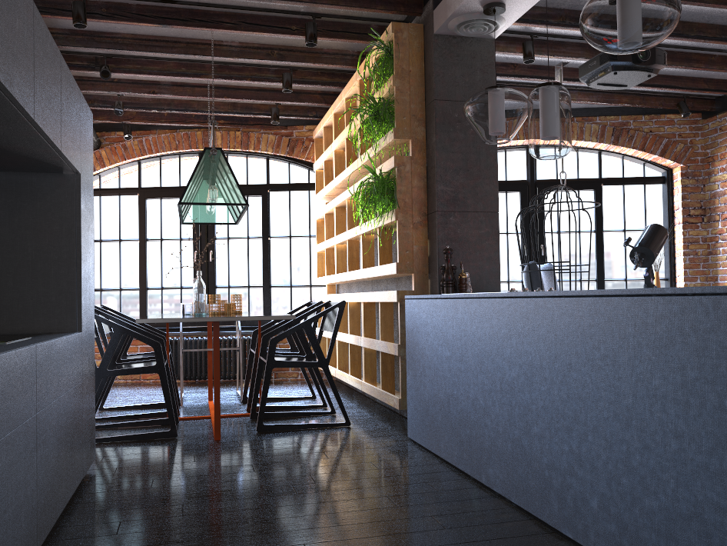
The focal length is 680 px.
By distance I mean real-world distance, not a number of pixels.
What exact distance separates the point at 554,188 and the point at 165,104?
142 inches

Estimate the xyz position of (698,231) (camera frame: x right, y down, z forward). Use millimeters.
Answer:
(3377, -422, 6849)

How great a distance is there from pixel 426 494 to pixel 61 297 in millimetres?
1836

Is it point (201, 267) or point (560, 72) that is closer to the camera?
point (560, 72)

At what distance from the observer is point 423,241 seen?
13.8ft

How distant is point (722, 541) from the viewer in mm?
1602

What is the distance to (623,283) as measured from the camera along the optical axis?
42220 millimetres

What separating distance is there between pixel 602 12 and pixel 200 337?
5360 mm

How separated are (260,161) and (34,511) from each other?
43.4 metres

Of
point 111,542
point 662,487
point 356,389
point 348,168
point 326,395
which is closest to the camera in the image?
point 662,487

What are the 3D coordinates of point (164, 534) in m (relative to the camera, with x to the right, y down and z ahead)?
(-0.71, 0.93, 2.42)

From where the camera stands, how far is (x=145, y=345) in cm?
715

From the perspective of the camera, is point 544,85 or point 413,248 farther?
point 413,248

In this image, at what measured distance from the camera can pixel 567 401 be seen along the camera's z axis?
2271 mm

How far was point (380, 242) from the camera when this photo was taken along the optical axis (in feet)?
14.9

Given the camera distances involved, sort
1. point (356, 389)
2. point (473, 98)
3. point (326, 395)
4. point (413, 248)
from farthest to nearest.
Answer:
point (356, 389) → point (326, 395) → point (413, 248) → point (473, 98)

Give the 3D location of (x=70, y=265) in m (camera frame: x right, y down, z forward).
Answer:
(-1.33, -0.03, 3.10)

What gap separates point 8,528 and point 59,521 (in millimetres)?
841

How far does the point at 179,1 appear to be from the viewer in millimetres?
4336

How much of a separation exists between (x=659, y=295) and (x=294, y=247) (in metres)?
43.1

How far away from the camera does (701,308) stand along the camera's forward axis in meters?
1.67

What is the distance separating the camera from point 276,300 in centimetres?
4426
